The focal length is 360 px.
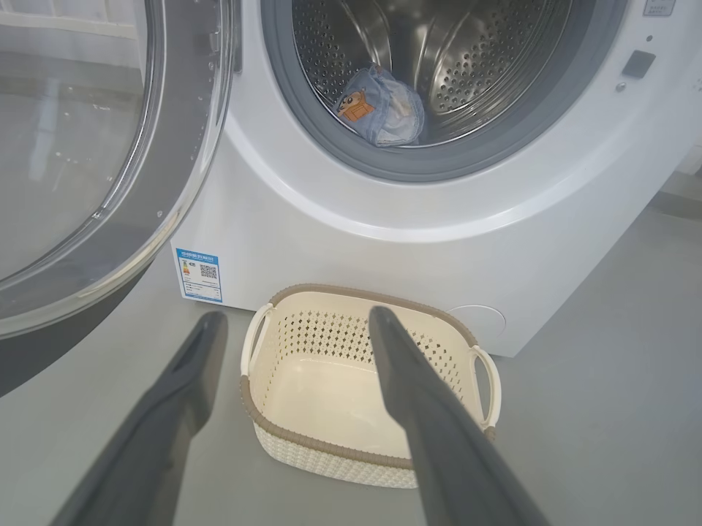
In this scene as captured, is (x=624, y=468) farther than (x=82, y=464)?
Yes

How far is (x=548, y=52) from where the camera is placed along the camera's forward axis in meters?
0.384

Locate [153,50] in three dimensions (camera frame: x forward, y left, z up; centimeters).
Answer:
(22.5, 13.5, 14.7)

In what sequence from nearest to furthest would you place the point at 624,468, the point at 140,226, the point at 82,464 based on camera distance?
1. the point at 140,226
2. the point at 82,464
3. the point at 624,468

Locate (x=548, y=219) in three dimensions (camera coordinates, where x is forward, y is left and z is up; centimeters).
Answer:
(44.4, -22.9, 5.1)

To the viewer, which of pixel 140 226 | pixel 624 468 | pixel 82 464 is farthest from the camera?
pixel 624 468

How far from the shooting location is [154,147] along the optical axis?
0.244 meters

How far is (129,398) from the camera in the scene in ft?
1.532

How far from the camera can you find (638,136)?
37.7cm

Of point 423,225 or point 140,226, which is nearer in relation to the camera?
point 140,226

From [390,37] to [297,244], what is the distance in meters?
0.427

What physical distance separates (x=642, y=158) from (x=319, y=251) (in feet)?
1.210

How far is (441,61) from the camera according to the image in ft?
2.144

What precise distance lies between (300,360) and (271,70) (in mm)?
407

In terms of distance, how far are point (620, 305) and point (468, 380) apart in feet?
1.742

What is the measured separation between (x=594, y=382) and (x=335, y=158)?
57.0cm

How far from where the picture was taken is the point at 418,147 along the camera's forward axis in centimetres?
47.8

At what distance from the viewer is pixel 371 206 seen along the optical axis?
1.519 feet

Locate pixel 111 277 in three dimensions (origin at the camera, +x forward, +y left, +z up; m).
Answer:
(0.194, 0.140, -0.009)

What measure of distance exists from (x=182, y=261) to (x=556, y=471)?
0.605 m

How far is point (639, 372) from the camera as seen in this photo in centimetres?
67.3

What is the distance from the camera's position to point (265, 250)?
0.500m
